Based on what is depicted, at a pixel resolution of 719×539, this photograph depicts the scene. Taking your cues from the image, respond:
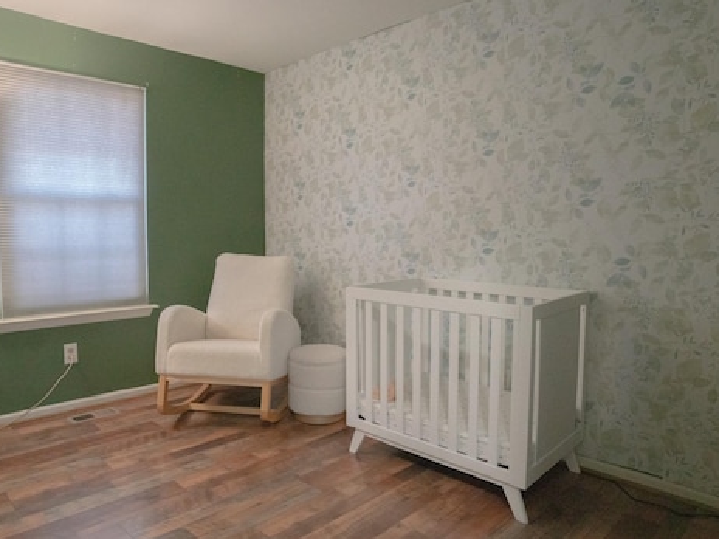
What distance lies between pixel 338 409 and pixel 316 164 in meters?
1.55

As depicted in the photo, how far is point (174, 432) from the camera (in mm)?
2468

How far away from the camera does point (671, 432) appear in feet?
6.50

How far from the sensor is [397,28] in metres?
2.75

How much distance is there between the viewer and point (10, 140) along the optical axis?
2455 mm

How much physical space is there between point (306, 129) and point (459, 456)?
225 cm

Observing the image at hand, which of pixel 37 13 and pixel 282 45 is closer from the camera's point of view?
pixel 37 13

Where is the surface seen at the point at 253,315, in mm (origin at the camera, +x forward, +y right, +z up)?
(2998, -645, -275)

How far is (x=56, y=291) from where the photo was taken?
2674 millimetres

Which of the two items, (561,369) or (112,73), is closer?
(561,369)

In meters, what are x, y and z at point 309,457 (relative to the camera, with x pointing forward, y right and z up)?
(2.24, -0.23, -0.84)

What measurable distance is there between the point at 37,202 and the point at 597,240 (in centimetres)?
273

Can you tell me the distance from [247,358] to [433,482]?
3.57ft

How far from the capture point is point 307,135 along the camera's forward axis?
10.8 ft

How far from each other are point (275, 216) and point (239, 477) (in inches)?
77.4

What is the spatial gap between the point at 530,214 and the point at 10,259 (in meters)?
2.59

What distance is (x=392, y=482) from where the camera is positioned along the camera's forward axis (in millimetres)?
2038

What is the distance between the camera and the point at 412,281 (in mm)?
2618

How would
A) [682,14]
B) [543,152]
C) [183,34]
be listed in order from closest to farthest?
1. [682,14]
2. [543,152]
3. [183,34]

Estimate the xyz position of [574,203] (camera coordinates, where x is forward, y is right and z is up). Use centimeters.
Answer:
(216, 90, 28)

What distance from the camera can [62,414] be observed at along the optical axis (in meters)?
2.70

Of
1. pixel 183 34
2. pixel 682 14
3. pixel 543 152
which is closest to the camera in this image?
pixel 682 14
